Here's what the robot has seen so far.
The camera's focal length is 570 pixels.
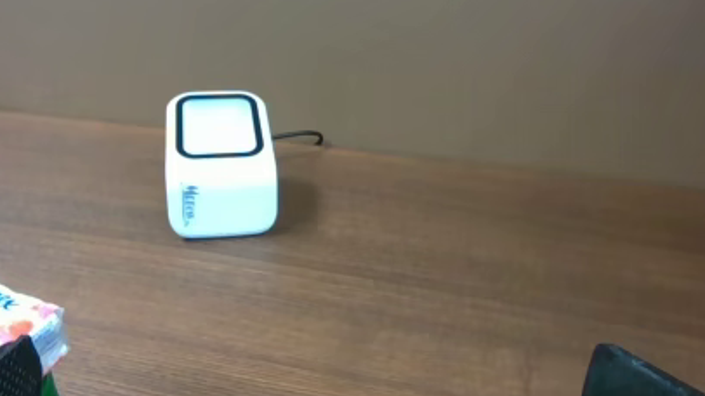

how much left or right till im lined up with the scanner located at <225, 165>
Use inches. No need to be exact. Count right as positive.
-3

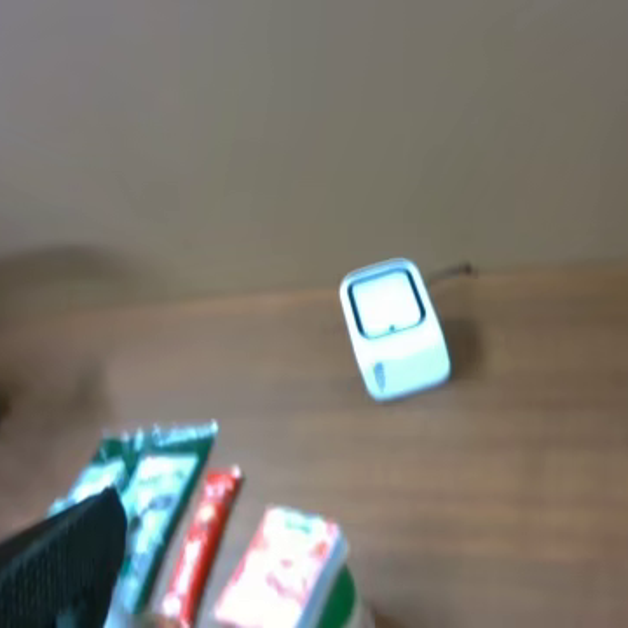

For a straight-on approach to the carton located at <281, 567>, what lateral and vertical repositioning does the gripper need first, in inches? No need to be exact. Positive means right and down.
-3, +8

